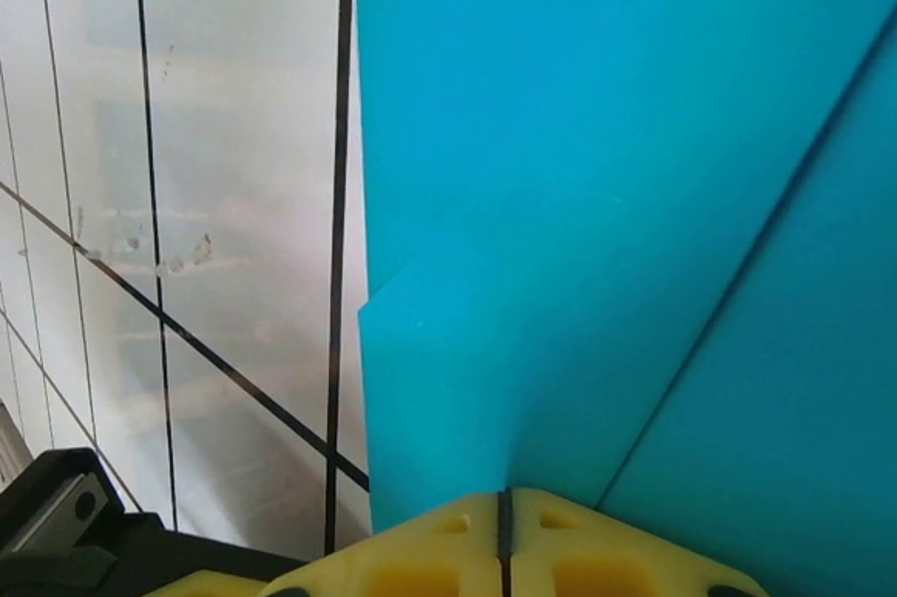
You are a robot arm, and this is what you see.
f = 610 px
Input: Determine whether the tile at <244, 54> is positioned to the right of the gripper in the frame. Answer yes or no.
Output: No.
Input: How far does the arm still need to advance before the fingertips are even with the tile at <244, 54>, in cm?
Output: 7.4 cm.
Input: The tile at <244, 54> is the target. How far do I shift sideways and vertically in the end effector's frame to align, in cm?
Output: Left 5.7 cm and up 6.1 cm.
